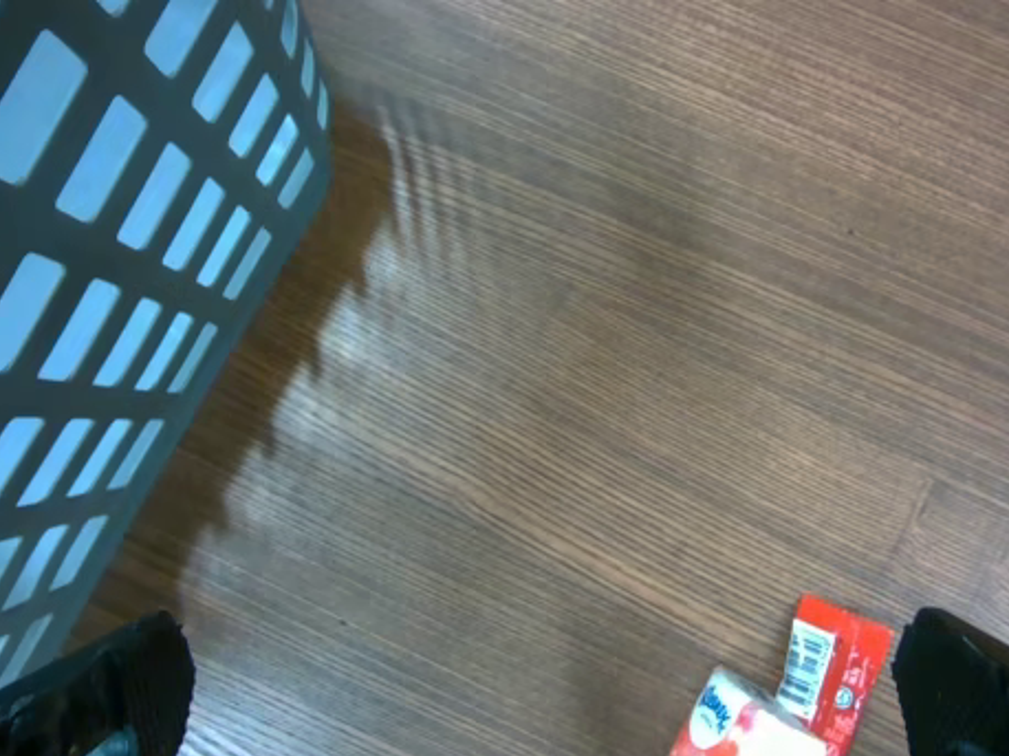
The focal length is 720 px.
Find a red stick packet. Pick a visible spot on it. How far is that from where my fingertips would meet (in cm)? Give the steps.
Where the fingertips would meet: pixel (541, 652), depth ≈ 9.5 cm
Red stick packet: pixel (838, 657), depth ≈ 26.9 cm
Ahead = object depth - fingertip depth = 26.9 - 9.5 = 17.4 cm
Right of the fingertips ≈ 11.1 cm
Down from the fingertips ≈ 6.4 cm
Distance = sqrt(ahead^2 + right^2 + down^2) = sqrt(17.4^2 + 11.1^2 + 6.4^2) = 21.6 cm
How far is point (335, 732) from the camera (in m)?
0.275
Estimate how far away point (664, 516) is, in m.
0.282
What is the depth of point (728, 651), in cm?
27.6
